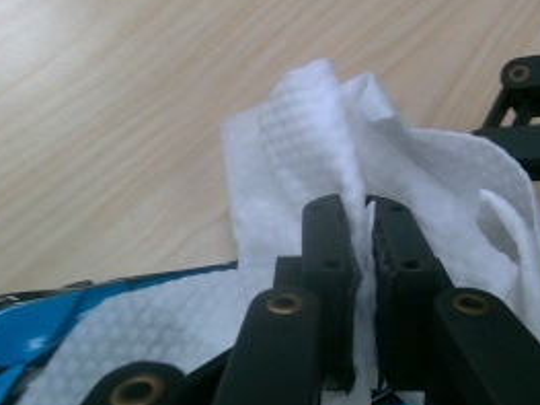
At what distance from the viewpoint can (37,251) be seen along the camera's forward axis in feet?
0.482

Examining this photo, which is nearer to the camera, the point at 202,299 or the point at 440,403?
the point at 440,403

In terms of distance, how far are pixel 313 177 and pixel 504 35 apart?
0.559 ft

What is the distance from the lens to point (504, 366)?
0.053 metres

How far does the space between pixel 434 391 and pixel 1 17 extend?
8.37 inches

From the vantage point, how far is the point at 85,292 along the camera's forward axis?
117 mm

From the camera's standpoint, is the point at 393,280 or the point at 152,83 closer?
the point at 393,280

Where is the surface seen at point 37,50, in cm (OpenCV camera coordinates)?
(-9.2, -6.1, 18.6)

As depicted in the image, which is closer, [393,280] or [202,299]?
[393,280]

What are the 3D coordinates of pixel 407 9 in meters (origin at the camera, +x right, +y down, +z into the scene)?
(0.069, -0.096, 0.216)

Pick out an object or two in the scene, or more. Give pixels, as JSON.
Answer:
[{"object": "wipe", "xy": [358, 155]}]

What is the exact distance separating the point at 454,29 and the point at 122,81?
15.7cm

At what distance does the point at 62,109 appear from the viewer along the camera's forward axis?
0.173 m

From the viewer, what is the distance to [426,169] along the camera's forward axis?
99mm

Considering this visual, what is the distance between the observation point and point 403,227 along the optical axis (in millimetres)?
86

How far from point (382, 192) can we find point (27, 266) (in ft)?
0.368

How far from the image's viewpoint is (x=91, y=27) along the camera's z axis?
0.637 feet

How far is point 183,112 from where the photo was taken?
177 millimetres
